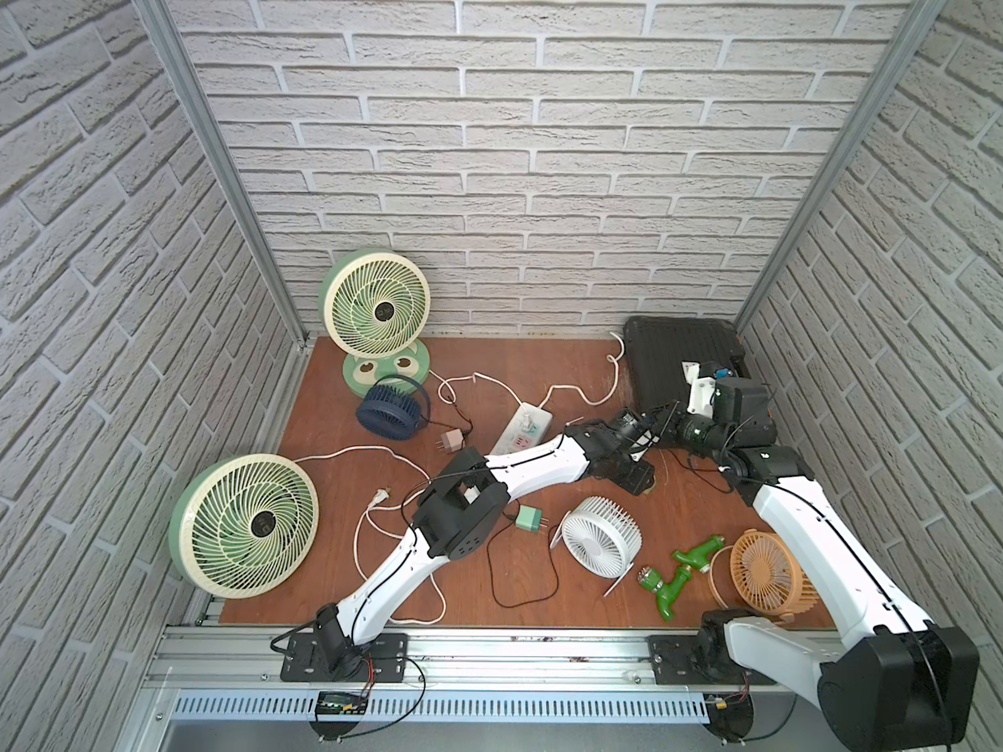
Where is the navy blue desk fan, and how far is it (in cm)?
(388, 411), 92.9 cm
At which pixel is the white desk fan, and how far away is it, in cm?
(600, 537), 76.7 cm
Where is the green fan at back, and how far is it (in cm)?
(375, 301), 93.0 cm
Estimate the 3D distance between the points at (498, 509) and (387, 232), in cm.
72.5
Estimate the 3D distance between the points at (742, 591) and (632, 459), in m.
0.291
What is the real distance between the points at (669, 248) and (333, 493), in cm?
93.0
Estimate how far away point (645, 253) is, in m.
1.070
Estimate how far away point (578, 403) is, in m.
1.082
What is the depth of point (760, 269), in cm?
109.7
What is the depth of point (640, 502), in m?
0.937
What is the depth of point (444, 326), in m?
1.246
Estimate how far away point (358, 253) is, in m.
0.903
